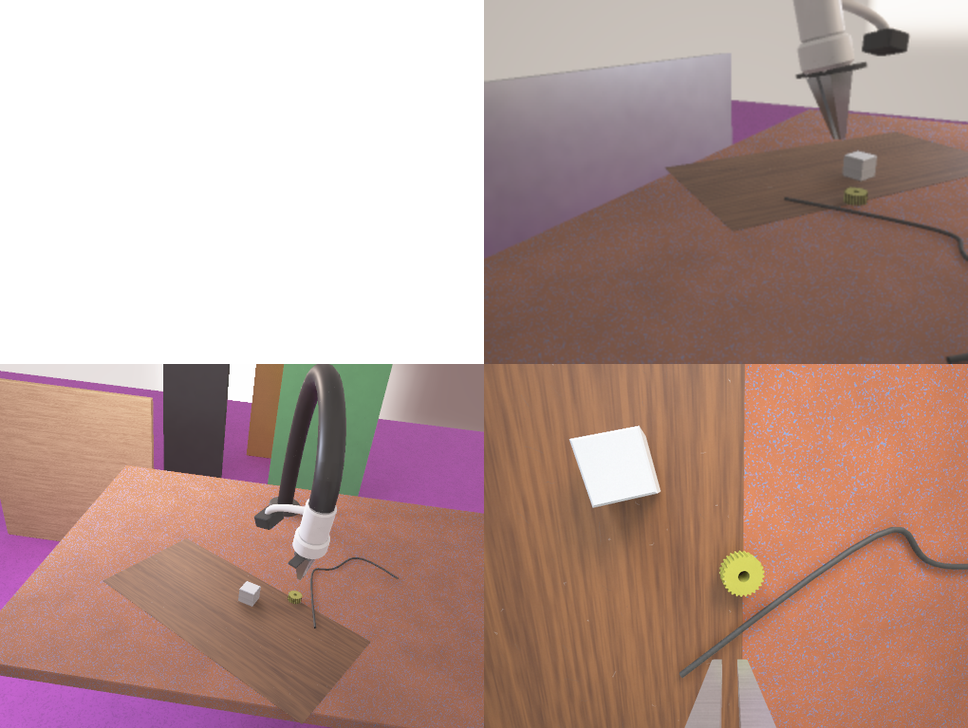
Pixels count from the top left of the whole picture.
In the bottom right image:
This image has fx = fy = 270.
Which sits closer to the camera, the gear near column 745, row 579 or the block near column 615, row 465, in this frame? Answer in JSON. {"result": "block"}
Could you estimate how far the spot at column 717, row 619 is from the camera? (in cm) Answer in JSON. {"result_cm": 19.9}
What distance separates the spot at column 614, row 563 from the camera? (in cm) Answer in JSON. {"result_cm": 17.6}
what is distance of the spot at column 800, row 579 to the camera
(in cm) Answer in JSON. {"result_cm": 20.5}
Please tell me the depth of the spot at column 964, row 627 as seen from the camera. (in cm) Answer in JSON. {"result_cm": 24.8}
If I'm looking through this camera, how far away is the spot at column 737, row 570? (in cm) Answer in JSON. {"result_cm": 17.8}
